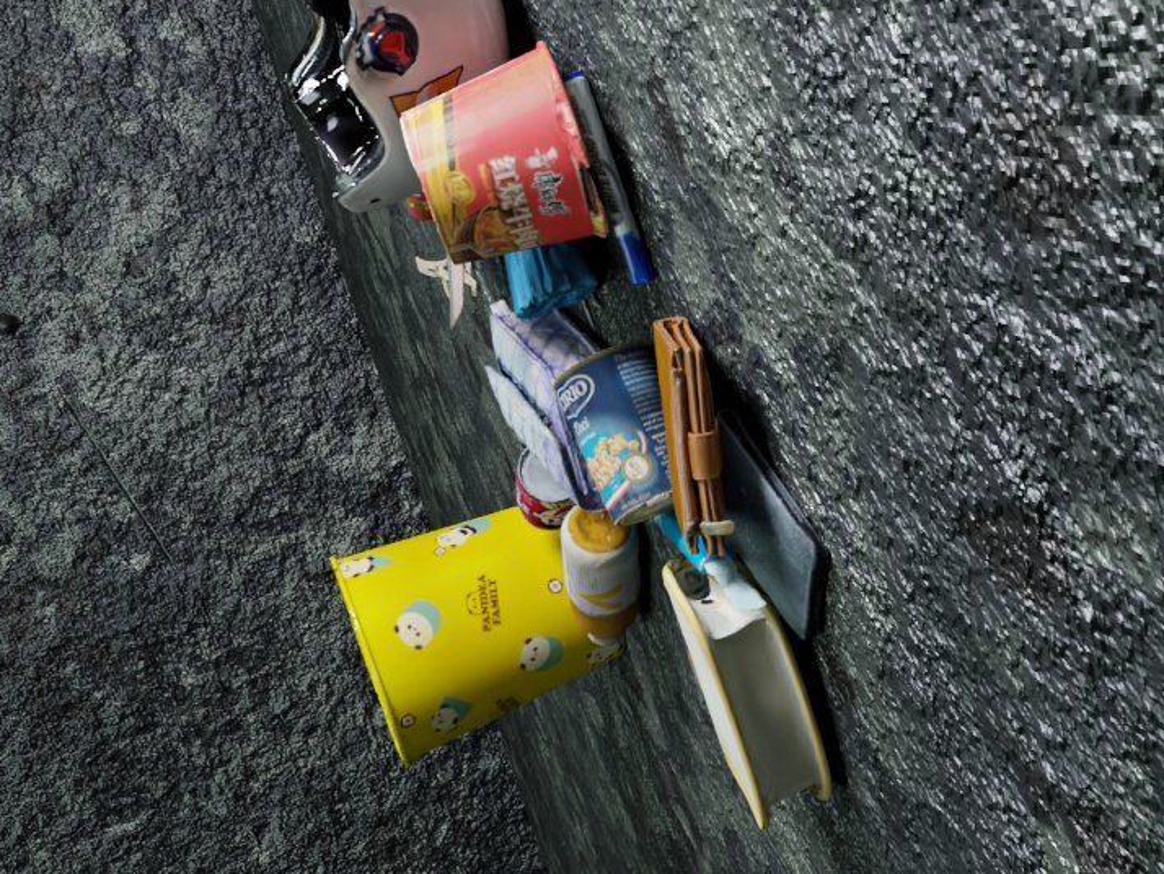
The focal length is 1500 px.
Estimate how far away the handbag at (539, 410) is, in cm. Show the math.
Edges: (562, 314), (566, 493)
Physical span across the view ≈ 15.1 cm
Span in the image = sqrt((566 - 562)^2 + (493 - 314)^2) = 179 px
Depth = focal length * physical span / span in the image = 1500 * 15.1 / 179 = 126.5 cm
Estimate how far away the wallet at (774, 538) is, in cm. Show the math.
Edges: (720, 410), (811, 638)
Physical span across the view ≈ 15.0 cm
Span in the image = sqrt((811 - 720)^2 + (638 - 410)^2) = 245 px
Depth = focal length * physical span / span in the image = 1500 * 15.0 / 245 = 91.8 cm
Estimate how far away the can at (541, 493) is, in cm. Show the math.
Edges: (517, 461), (562, 523)
Physical span across the view ≈ 7.4 cm
Span in the image = sqrt((562 - 517)^2 + (523 - 461)^2) = 77 px
Depth = focal length * physical span / span in the image = 1500 * 7.4 / 77 = 144.2 cm
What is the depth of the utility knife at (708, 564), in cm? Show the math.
Edges: (664, 512), (743, 612)
Physical span across the view ≈ 8.3 cm
Span in the image = sqrt((743 - 664)^2 + (612 - 512)^2) = 127 px
Depth = focal length * physical span / span in the image = 1500 * 8.3 / 127 = 98.0 cm
